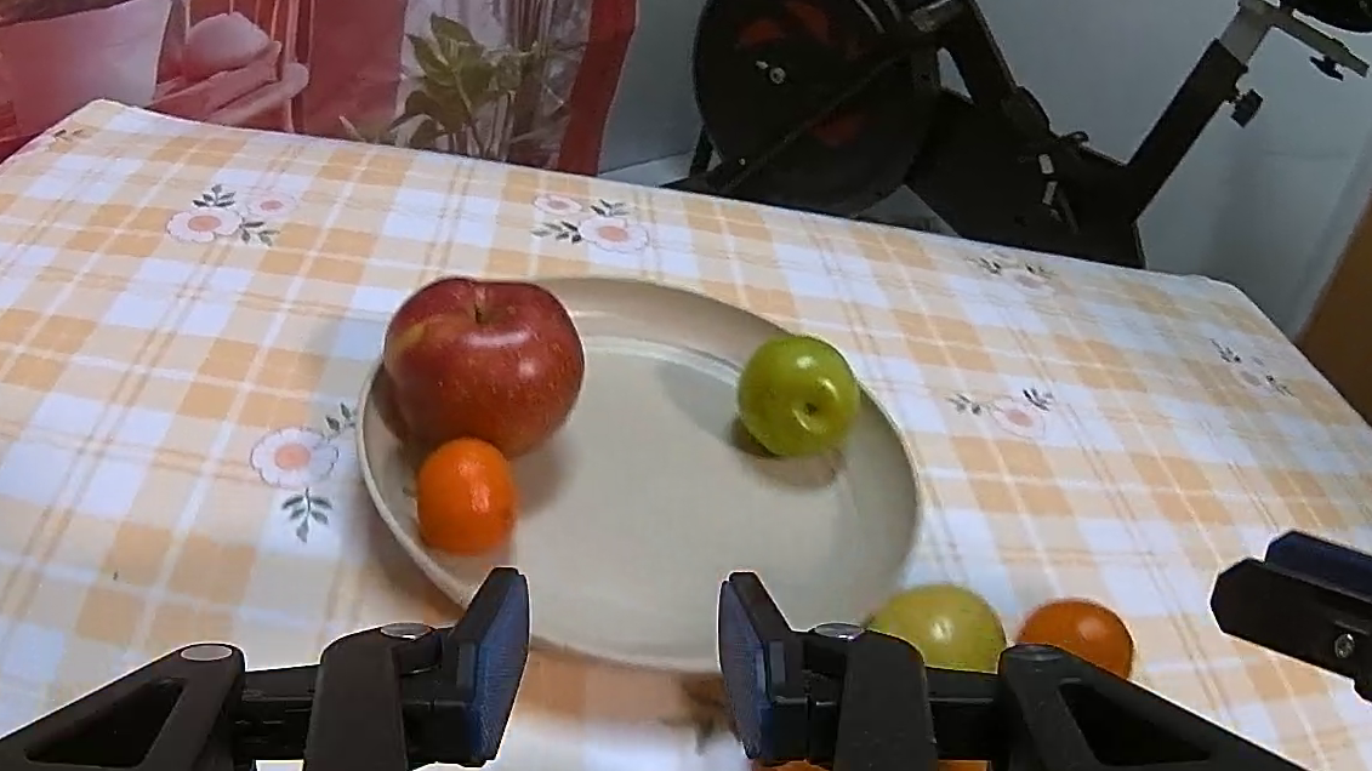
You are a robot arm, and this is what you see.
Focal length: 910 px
[request] distance from camera to the round green apple at (x=795, y=384)?
[reply] 32.1 cm
[request] How wide is the red apple at (x=478, y=358) from the gripper's point of view?
[reply] 6.3 cm
[request] If I'm looking through this camera, how far away is the beige plate at (x=647, y=500)?
[reply] 31.4 cm
[request] i wonder if the round green apple at (x=795, y=384) is wider than 2.9 cm
[reply] Yes
